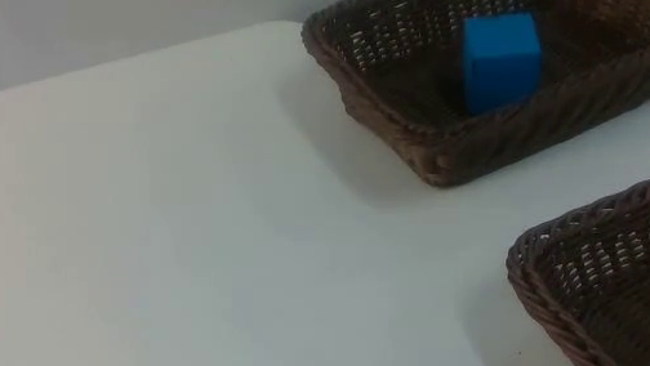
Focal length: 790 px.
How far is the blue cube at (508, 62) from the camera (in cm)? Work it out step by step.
Actual size: about 5.6 cm
Endpoints: (463, 66), (541, 60)
Apparent size = sqrt((541 - 463)^2 + (66 - 60)^2) = 78 px
Distance from the camera = focal length * actual size / apparent size = 790 * 5.6 / 78 = 56.7 cm
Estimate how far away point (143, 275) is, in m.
0.549
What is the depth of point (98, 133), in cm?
65.8
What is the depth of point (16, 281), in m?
0.553
